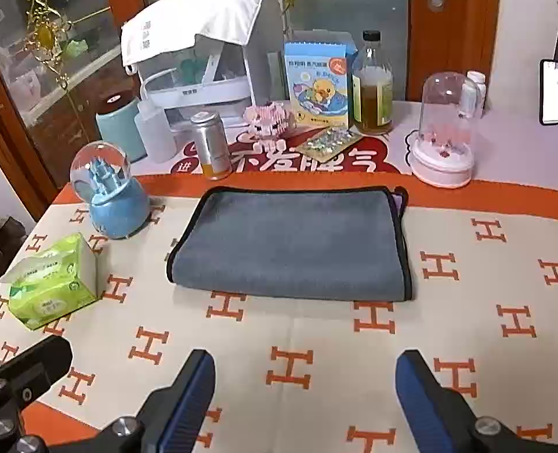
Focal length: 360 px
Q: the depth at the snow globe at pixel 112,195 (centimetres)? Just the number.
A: 49.1
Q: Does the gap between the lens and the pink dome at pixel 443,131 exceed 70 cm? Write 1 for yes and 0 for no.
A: 0
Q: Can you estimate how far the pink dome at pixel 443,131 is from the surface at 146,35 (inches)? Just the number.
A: 22.4
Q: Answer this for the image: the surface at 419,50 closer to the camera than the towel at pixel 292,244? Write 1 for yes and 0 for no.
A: 0
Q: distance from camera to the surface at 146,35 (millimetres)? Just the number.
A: 594
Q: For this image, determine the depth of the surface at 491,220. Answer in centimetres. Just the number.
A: 45.0
